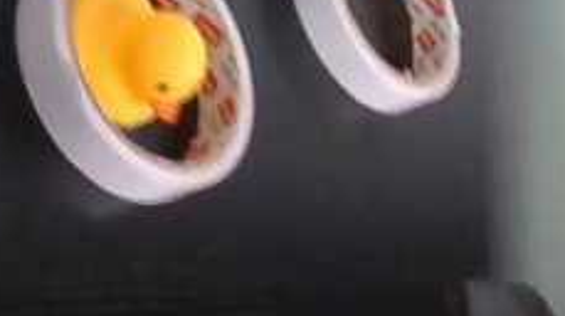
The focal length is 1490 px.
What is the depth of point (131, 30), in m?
0.487
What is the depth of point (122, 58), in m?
0.481
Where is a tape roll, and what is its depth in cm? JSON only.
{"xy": [104, 154], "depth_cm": 47.1}
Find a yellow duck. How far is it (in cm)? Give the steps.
Position in the image: (141, 55)
Edge pixels: (72, 6), (184, 99)
Size in the image = √((184 − 72)² + (99 − 6)²) = 146 px
Actual size ≈ 4.7 cm
Depth = focal length × actual size ÷ size in the image = 1490 × 4.7 ÷ 146 = 48.0 cm
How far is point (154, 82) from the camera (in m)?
0.479
